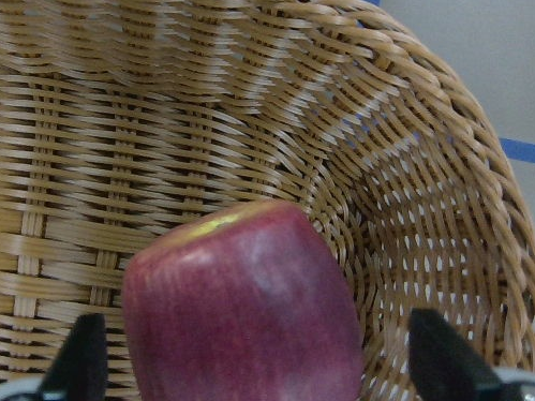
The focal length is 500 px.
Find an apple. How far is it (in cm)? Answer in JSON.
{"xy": [240, 310], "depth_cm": 16.2}
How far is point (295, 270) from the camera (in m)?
0.169
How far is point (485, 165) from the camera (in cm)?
17.8
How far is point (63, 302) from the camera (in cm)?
21.4
